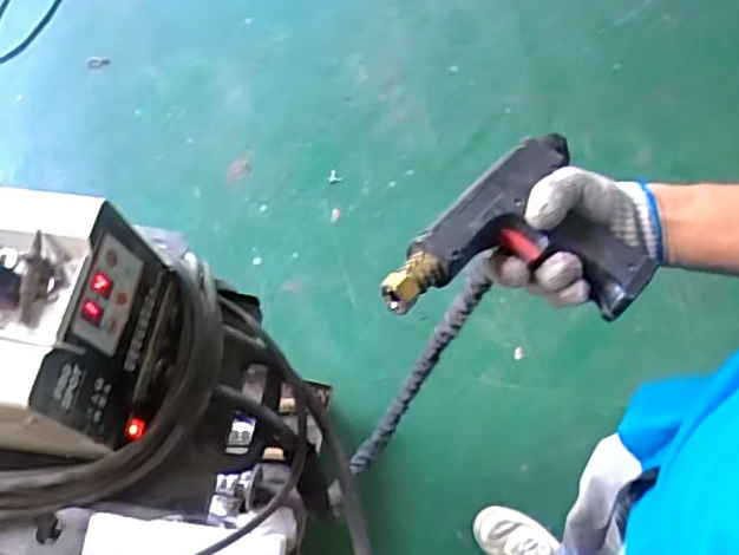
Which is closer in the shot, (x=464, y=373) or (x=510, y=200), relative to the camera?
(x=510, y=200)

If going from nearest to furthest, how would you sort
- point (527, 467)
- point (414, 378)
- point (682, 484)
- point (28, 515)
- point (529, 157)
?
point (682, 484) < point (529, 157) < point (28, 515) < point (414, 378) < point (527, 467)

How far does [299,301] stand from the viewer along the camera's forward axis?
149.8 centimetres

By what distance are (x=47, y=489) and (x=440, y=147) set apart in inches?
50.13

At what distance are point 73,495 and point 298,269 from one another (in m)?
0.900

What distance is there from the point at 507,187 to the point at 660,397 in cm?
24.0

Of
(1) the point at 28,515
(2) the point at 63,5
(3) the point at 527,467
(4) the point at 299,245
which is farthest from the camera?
(2) the point at 63,5

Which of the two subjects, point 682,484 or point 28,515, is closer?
point 682,484

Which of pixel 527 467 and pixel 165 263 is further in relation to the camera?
pixel 527 467

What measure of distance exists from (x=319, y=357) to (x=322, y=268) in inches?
8.10

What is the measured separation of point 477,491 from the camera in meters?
1.348

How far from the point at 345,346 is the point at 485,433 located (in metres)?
0.358

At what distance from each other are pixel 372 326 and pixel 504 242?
1.024 meters

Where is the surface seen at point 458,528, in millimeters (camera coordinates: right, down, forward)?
(174, 491, 1310)

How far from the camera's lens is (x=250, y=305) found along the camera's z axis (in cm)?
82.2

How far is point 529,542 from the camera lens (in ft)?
4.124

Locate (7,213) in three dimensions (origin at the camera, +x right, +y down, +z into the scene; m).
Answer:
(-0.347, -0.062, 0.643)

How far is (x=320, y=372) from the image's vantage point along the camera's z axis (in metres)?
1.470

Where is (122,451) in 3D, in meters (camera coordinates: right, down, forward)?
(-0.248, 0.174, 0.670)

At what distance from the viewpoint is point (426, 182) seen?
165.6 cm

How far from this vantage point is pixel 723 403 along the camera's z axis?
0.472m

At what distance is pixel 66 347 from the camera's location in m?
0.585

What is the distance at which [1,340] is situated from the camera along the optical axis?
1.933 feet
